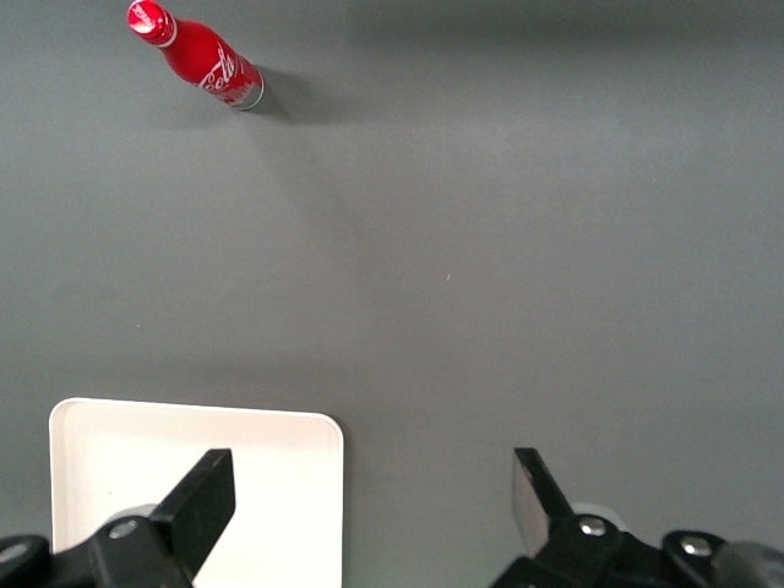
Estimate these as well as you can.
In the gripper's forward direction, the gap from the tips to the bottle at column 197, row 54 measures 27.7 centimeters.
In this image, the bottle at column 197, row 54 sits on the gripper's left.
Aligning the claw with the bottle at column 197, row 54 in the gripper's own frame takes 16.3 centimeters to the left and 22.6 centimeters up.
